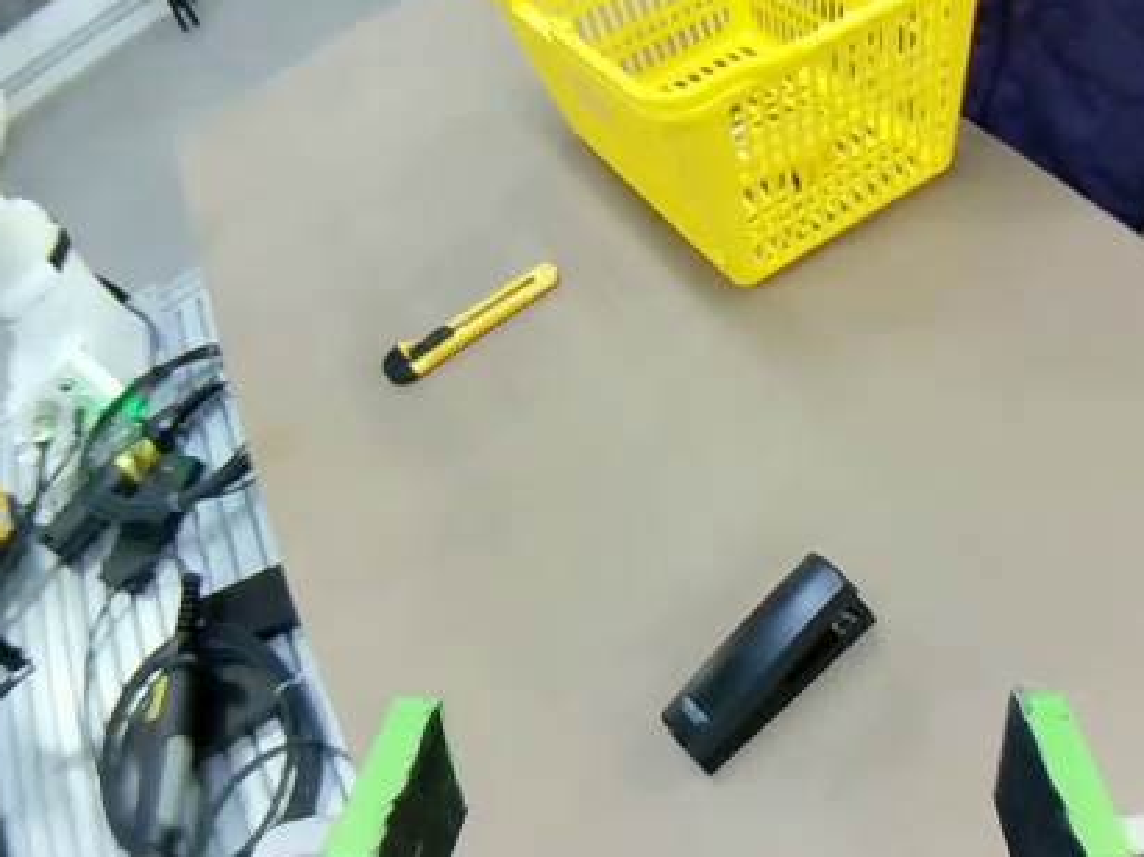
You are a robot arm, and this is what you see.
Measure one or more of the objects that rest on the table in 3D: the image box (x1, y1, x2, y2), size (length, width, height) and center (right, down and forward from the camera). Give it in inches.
black stapler: [662, 554, 874, 774]; [4.4, 1.4, 2.1]; [3.8, 4.8, 18.9] in

